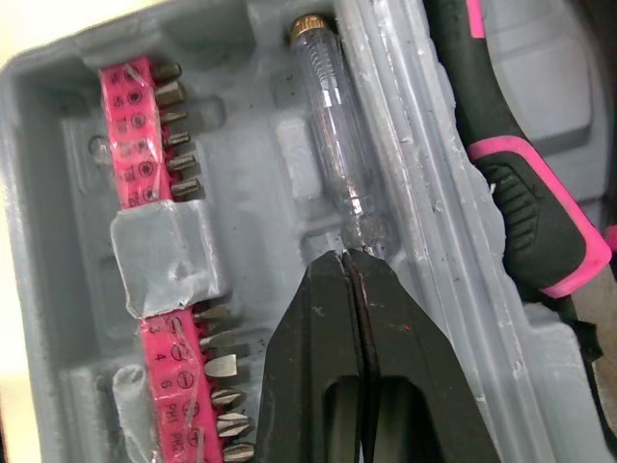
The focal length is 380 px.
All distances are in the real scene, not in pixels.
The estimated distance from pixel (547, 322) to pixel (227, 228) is 91 mm.
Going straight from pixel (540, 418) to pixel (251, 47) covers 131 mm.
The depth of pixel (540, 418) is 89 mm.
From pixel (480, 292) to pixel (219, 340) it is 72 mm.
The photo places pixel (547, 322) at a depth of 92 mm.
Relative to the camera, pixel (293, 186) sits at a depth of 112 mm.
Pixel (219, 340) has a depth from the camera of 108 mm.
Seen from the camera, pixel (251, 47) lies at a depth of 120 mm.
